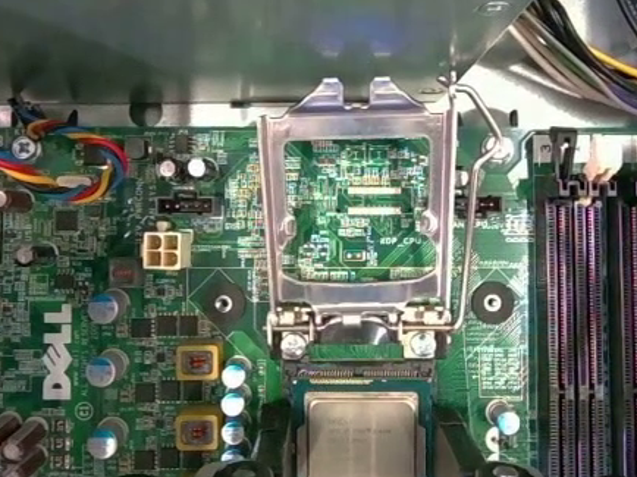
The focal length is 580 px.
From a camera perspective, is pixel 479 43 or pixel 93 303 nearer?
pixel 479 43

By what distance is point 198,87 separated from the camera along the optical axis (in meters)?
0.152

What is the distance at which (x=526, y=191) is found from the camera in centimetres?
16.3

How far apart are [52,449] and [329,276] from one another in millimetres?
91

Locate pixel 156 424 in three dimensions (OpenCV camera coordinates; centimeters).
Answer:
(-4.5, 5.1, 16.5)

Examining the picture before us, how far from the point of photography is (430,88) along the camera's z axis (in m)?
0.156

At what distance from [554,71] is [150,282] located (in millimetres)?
128

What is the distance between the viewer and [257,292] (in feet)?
0.538

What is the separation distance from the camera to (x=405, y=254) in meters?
0.163

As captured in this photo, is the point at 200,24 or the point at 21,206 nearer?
the point at 200,24

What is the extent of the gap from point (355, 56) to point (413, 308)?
7.1cm

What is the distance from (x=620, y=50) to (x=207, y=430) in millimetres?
158

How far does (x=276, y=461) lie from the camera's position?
0.122 m

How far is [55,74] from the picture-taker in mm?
137

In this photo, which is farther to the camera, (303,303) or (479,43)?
(303,303)

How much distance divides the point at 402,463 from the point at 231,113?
0.355 feet

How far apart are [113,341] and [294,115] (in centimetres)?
8.2

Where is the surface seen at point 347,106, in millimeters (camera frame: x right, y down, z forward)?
(7, -32, 137)

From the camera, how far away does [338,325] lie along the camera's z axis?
0.525 ft

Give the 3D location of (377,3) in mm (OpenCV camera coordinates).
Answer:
(10, -39, 93)

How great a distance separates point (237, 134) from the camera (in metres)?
0.163
